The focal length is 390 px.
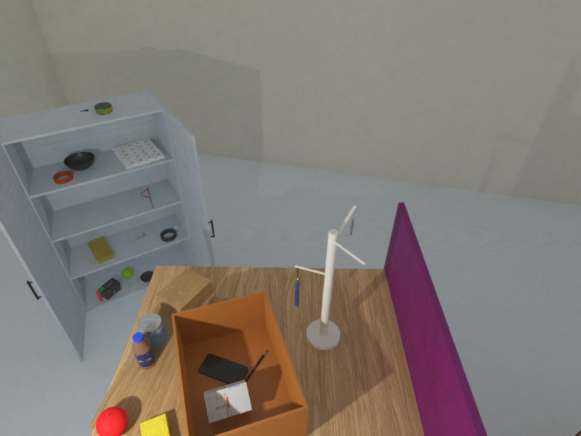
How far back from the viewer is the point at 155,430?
1074 millimetres

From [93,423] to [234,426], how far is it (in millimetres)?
404

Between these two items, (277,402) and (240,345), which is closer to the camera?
(277,402)

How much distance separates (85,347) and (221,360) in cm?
149.7

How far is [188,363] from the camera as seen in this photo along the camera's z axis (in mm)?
1261

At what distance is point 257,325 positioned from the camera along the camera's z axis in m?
1.368

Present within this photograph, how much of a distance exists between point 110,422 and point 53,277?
51.37 inches

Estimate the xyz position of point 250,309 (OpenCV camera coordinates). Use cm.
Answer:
(-13.1, 30.5, 130.6)

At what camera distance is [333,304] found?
145.5cm

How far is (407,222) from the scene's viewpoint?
4.309 feet

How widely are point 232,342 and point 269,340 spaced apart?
12.2 cm

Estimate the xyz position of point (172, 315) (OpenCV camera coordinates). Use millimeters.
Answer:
(-361, 297, 1205)

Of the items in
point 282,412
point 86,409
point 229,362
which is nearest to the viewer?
point 282,412

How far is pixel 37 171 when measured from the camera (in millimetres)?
2145

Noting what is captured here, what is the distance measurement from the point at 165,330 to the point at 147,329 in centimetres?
7.8

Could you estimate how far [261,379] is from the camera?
122.1cm

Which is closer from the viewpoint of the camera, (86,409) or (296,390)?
(296,390)

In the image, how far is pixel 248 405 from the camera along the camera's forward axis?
1091 millimetres

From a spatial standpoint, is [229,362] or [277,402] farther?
[229,362]

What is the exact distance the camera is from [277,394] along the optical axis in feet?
3.882

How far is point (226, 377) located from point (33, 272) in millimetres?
1189

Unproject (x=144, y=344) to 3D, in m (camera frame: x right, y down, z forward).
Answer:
(-0.442, 0.381, 1.189)

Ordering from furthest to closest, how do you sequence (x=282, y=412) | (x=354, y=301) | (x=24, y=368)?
1. (x=24, y=368)
2. (x=354, y=301)
3. (x=282, y=412)
